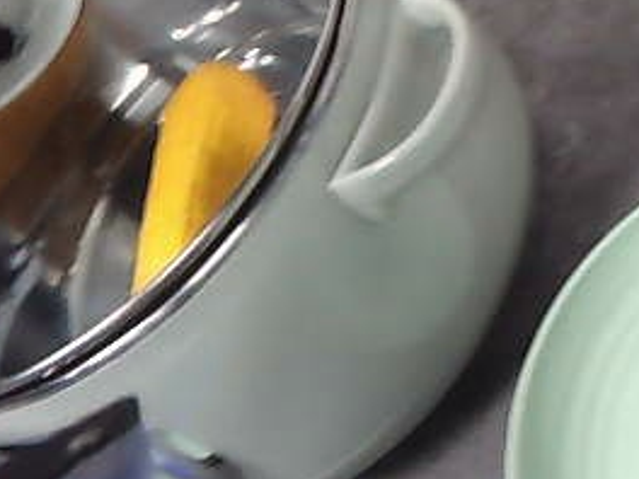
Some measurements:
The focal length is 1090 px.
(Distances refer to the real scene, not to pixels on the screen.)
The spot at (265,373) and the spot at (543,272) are 5.0 in apart.
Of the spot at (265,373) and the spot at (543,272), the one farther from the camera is the spot at (543,272).
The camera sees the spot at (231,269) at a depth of 12.8 in.
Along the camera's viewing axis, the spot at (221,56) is 19.5 in out.
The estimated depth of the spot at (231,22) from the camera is 19.0 in.
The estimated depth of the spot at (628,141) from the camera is 16.6 in.
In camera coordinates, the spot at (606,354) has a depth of 14.6 in.
